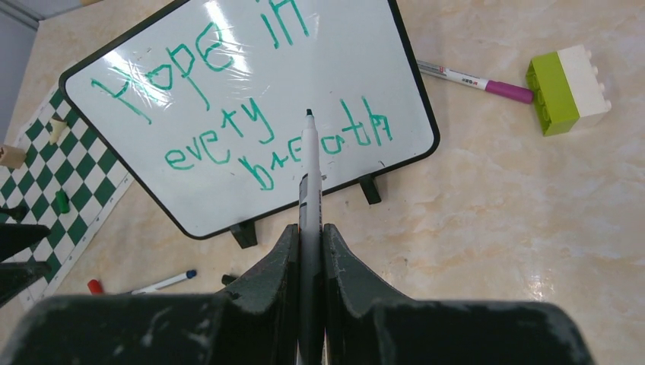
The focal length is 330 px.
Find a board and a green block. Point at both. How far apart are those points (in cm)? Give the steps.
Board: pixel (193, 94), depth ≈ 29.3 cm
Green block: pixel (554, 103), depth ≈ 27.5 cm
Offset across the image ≈ 31.1 cm
Depth offset = 29.3 − 27.5 = 1.8 cm
Straight-line distance = √(offset across the image² + depth offset²) = √(31.1² + 1.8²) = 31.2 cm
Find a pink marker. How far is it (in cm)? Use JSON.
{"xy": [503, 89], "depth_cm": 31.3}
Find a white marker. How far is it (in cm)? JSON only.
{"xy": [191, 273], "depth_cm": 39.8}
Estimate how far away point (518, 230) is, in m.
0.29
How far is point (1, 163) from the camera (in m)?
0.58
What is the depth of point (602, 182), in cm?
27.3
